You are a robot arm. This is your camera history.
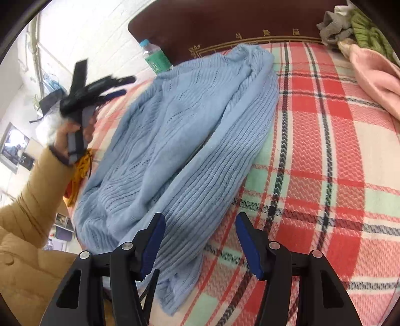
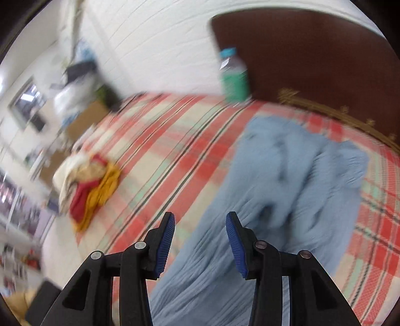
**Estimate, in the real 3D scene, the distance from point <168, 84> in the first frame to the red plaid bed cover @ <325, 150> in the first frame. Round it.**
approx 29 centimetres

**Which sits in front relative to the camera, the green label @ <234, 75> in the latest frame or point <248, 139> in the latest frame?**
It's point <248, 139> in the latest frame.

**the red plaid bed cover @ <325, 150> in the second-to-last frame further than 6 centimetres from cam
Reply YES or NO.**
YES

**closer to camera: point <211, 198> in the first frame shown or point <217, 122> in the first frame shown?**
Pretty sure it's point <211, 198> in the first frame shown.

